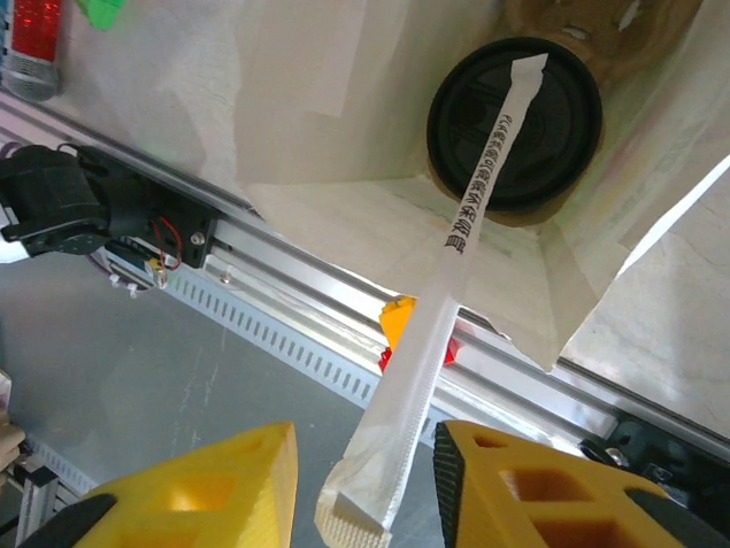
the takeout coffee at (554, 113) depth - 223 millimetres
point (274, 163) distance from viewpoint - 157 millimetres
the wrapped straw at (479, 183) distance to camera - 164 millimetres
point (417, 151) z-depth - 284 millimetres
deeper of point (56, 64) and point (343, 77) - point (56, 64)
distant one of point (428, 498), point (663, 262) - point (428, 498)
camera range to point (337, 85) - 167 millimetres
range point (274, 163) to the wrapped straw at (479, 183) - 74 millimetres
